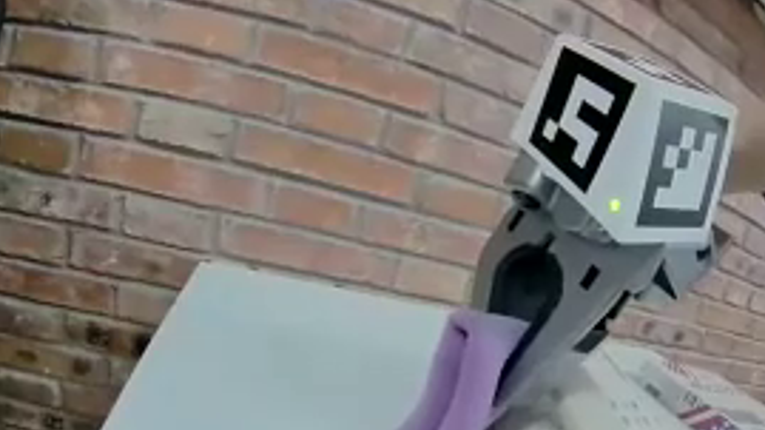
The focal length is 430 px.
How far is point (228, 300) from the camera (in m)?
0.44
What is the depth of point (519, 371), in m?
0.23
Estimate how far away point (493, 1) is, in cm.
49.8
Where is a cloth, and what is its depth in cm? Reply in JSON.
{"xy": [453, 402], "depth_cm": 23.3}
